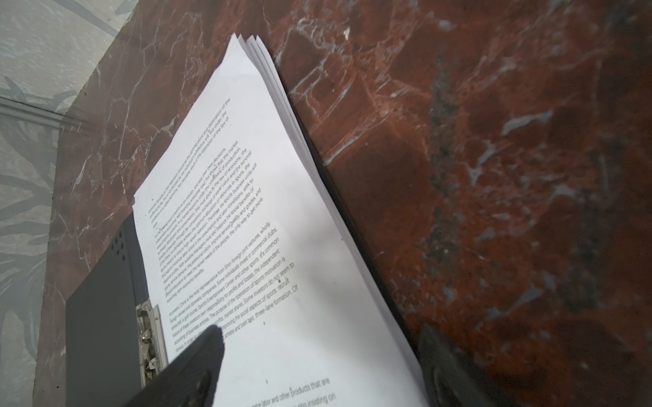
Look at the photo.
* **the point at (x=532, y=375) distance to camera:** 0.078 meters
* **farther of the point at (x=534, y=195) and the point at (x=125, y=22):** The point at (x=125, y=22)
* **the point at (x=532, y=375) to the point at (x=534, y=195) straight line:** 0.058 meters
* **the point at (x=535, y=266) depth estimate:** 0.080 meters
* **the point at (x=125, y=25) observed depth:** 0.354 meters
